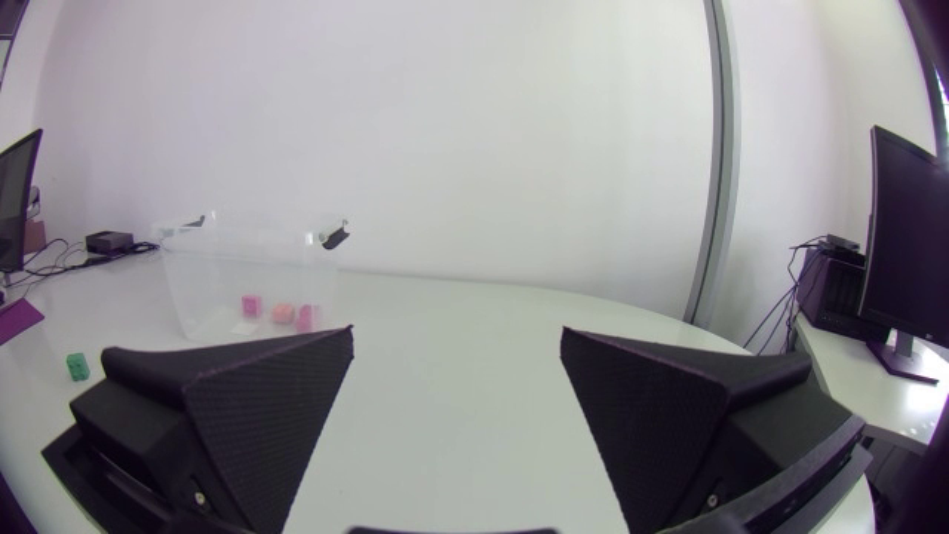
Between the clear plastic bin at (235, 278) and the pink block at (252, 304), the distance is 4.1 cm.
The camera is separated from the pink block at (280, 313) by 37.8 cm.
